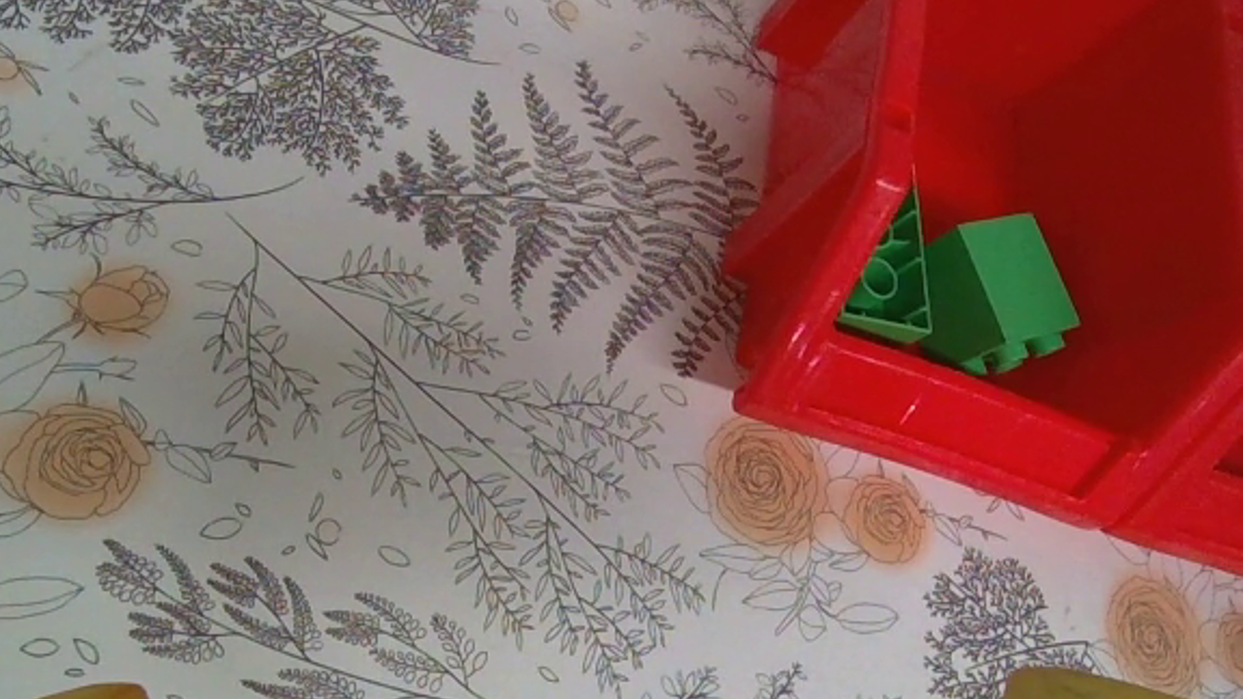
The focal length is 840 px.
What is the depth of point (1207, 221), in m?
0.227
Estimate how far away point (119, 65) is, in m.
0.216
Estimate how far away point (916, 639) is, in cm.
24.2
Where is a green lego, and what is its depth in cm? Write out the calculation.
Pixel: (1000, 300)
Endpoints: (957, 227), (1015, 368)
Apparent size = sqrt((1015 - 957)^2 + (368 - 227)^2) = 152 px
Actual size ≈ 4.5 cm
Depth = focal length * actual size / apparent size = 840 * 4.5 / 152 = 24.9 cm
